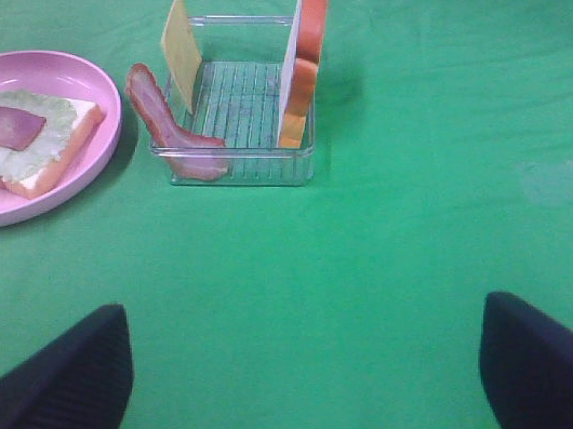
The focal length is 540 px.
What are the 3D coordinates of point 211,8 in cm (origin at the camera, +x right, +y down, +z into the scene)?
(-8.9, -24.4, 63.6)

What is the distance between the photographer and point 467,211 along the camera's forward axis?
1.448 feet

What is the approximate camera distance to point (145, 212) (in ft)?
1.468

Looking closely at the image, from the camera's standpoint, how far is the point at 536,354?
0.096 meters

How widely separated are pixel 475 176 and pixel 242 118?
8.62 inches

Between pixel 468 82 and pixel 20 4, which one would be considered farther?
pixel 20 4

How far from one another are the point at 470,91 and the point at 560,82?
0.304 ft

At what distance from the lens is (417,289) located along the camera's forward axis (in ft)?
1.305

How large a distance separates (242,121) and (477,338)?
0.281m

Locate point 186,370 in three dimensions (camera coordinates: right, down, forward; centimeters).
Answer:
(-6.6, 10.3, 36.5)

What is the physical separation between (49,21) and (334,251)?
0.445m

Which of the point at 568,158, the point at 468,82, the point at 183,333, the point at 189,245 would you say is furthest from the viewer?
the point at 468,82

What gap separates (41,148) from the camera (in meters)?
0.459

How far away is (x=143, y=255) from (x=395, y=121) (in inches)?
10.23

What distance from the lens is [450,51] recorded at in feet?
1.884

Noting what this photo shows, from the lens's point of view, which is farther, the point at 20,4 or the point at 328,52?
the point at 20,4

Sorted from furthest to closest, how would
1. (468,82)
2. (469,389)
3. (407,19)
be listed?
(407,19) → (468,82) → (469,389)

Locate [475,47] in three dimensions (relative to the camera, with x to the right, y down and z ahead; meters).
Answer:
(0.205, -0.182, 0.579)

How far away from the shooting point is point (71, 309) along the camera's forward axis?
39.5 cm

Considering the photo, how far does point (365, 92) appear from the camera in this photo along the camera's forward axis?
21.09 inches

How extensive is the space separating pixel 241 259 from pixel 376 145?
16.9cm

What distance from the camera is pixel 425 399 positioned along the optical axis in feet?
1.145
